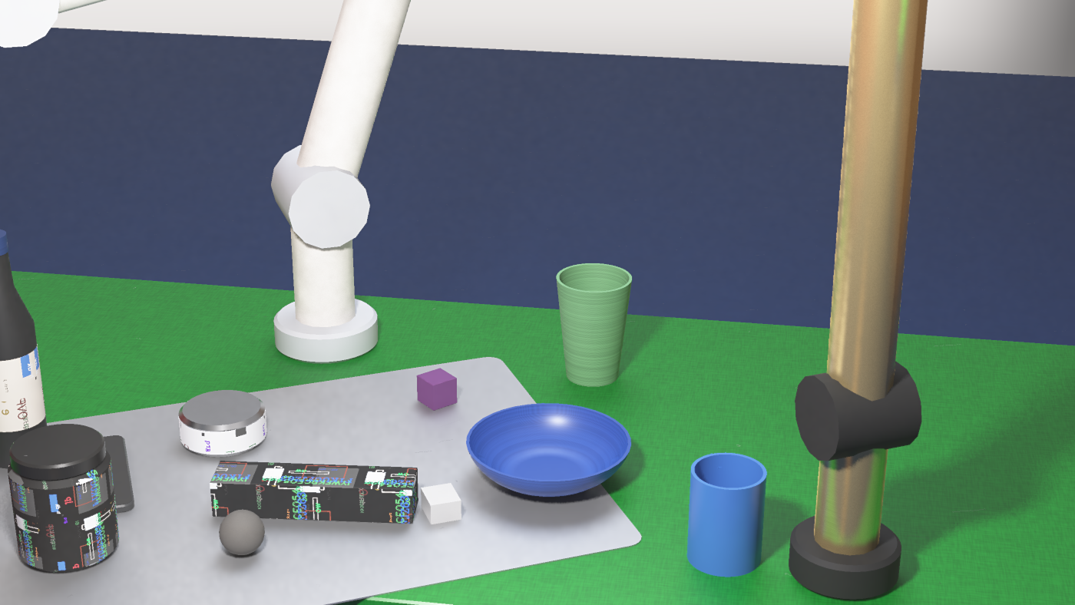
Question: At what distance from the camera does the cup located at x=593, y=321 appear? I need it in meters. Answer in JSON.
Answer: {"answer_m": 1.79}

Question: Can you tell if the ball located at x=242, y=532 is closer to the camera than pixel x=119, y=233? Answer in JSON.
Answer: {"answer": true}

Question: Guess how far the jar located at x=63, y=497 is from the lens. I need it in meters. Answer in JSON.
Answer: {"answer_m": 1.45}

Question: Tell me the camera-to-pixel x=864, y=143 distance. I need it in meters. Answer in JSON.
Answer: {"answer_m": 1.32}

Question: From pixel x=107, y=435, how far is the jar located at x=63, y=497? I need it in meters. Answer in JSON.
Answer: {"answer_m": 0.27}

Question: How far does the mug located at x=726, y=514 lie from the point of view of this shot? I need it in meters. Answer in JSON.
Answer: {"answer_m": 1.46}

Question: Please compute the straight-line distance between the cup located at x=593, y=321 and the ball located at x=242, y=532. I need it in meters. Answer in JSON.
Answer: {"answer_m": 0.47}

